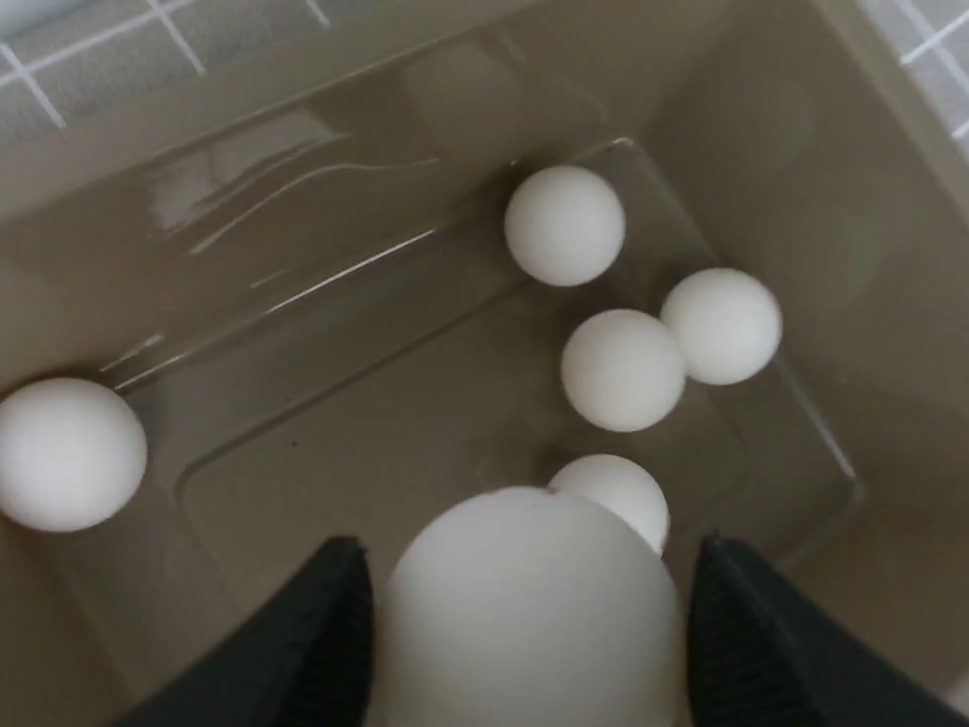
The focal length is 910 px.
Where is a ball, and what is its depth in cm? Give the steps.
Pixel: (62, 447)
Edge pixels: (62, 379), (62, 531)
Size in pixels = 531 - 379 = 152 px
Actual size ≈ 4.1 cm
Depth = focal length · actual size / size in pixels = 910 · 4.1 / 152 = 24.5 cm
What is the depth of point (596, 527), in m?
0.120
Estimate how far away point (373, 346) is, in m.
0.301
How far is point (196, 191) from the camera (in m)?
0.219
